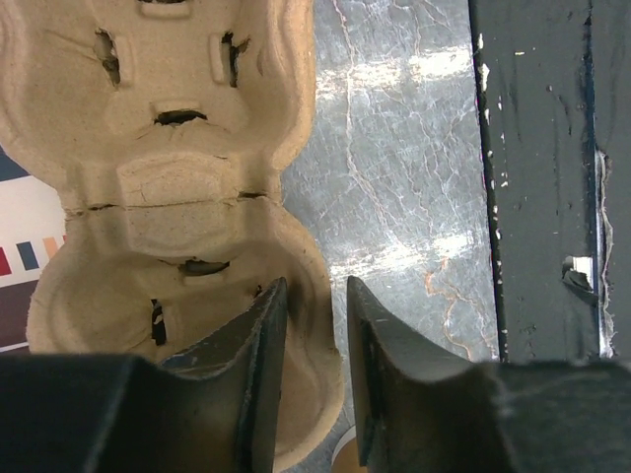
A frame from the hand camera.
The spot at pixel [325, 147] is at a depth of 202 millimeters.
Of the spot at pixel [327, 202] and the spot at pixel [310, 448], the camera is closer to the spot at pixel [310, 448].
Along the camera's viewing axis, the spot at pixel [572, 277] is 232 millimeters out.
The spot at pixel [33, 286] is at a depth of 197 millimeters.
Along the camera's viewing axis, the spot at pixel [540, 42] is 203 millimeters out.
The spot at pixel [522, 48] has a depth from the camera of 203 millimeters.
